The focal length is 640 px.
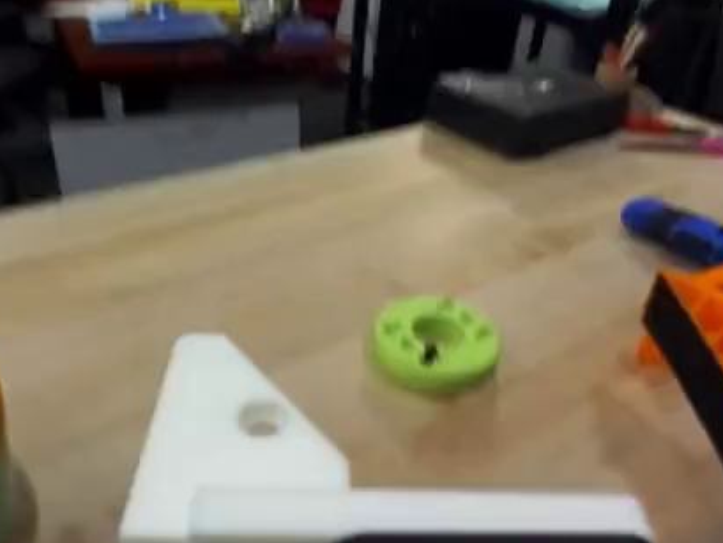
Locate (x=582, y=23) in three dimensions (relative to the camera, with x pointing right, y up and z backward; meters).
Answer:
(0.555, 0.622, -1.626)

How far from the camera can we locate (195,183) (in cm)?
65.8

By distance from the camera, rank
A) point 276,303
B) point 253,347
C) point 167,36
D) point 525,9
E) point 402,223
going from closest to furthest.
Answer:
point 253,347 < point 276,303 < point 402,223 < point 167,36 < point 525,9

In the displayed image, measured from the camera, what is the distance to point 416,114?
8.865 ft

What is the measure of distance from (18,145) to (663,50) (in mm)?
2449

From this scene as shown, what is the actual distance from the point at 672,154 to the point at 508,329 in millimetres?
485

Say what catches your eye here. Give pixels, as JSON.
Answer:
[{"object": "bare white holder", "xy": [235, 444]}]

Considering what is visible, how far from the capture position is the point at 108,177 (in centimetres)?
152.5

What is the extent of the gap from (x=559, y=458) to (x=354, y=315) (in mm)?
177

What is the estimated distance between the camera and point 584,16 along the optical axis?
5.306ft

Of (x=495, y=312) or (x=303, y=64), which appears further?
(x=303, y=64)

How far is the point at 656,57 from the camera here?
1.593m

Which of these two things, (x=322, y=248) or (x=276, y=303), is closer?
(x=276, y=303)

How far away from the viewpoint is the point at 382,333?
17.37 inches

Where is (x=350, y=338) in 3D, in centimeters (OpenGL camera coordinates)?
(-0.8, -4.8, -46.3)

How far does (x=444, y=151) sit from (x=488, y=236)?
0.205 m

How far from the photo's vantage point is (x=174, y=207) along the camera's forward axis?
1.990 feet

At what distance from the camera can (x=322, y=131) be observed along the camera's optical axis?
2.828 metres
